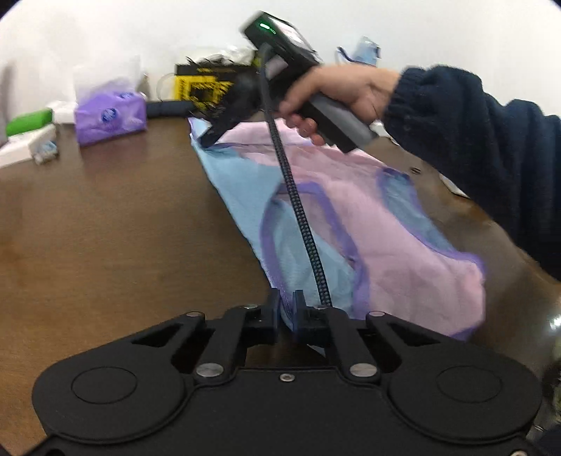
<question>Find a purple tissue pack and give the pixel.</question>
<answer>(109, 116)</answer>
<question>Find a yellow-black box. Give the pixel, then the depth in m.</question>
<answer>(207, 88), 0.532 m</answer>
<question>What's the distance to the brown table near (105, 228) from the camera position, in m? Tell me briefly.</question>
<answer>0.203 m or so.</answer>
